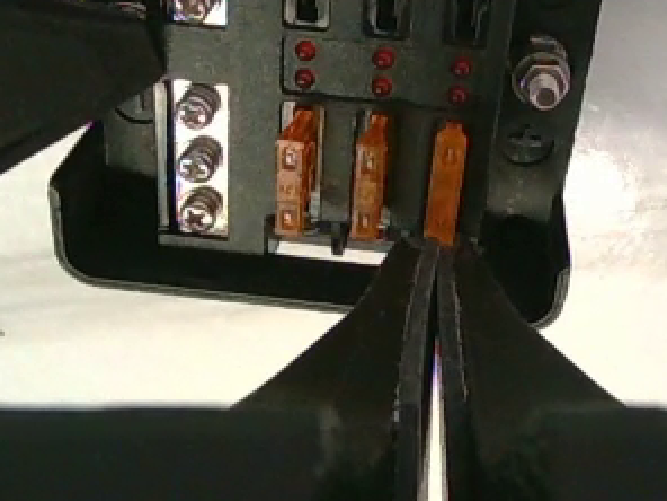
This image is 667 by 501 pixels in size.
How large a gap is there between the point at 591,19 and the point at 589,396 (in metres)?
0.07

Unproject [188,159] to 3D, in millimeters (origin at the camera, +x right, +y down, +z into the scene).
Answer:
(-23, -15, 148)

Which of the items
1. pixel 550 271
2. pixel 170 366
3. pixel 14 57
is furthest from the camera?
pixel 170 366

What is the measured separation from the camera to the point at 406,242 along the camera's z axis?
0.14 metres

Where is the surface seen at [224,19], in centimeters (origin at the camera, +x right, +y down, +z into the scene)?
(-1.7, -3.5, 13.5)

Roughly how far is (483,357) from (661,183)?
0.09m

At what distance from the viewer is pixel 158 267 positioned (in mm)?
160

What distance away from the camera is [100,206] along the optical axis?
0.529 ft

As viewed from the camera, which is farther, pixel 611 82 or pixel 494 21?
pixel 611 82

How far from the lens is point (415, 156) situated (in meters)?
0.14

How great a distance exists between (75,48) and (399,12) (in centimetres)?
4.6

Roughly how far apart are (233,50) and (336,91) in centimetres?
1.7

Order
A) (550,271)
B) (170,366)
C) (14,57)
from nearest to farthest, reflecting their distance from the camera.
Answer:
(14,57) < (550,271) < (170,366)

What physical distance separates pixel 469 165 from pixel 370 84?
0.069ft

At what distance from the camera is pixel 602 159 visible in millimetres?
168

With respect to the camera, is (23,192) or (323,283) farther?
(23,192)

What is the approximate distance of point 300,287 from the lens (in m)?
0.16

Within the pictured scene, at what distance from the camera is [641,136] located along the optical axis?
6.45 inches

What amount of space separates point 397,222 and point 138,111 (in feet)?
0.16

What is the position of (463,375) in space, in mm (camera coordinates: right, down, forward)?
(13, 12, 88)

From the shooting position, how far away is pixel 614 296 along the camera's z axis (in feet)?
0.61

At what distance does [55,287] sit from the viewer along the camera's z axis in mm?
206

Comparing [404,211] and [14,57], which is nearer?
[14,57]
